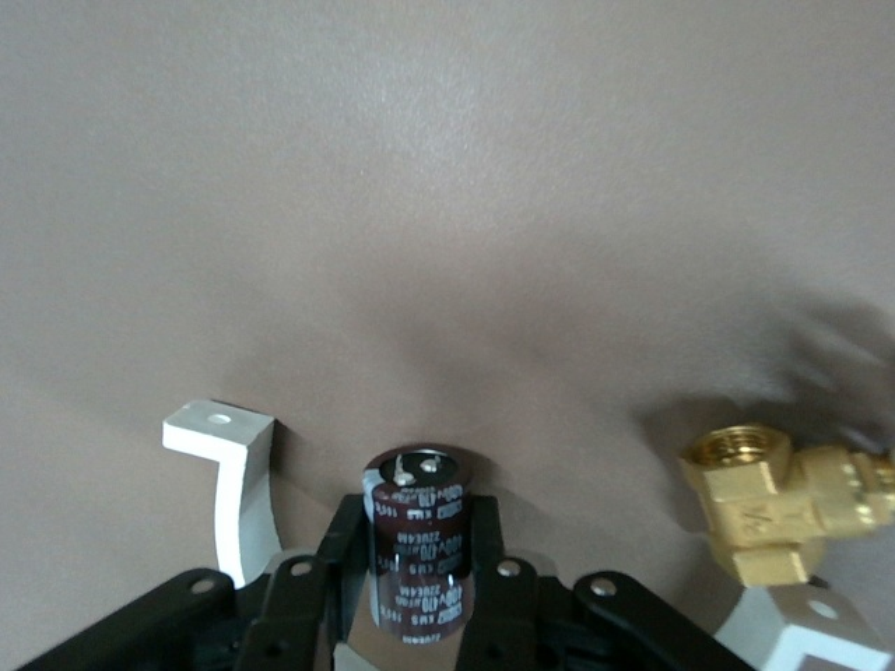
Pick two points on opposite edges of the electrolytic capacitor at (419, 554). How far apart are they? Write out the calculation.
Real size ≈ 5.2 cm
Endpoints: (413, 446), (425, 643)
Size in pixels = √((425 − 413)² + (643 − 446)²) = 197 px
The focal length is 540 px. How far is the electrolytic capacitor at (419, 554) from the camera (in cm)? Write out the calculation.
Depth = focal length × real size / size in pixels = 540 × 5.2 / 197 = 14.3 cm
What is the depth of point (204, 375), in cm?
17.1
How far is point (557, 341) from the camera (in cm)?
15.3
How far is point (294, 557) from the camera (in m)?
0.123
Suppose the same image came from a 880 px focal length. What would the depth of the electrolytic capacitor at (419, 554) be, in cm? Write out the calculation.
Depth = focal length × real size / size in pixels = 880 × 5.2 / 197 = 23.2 cm
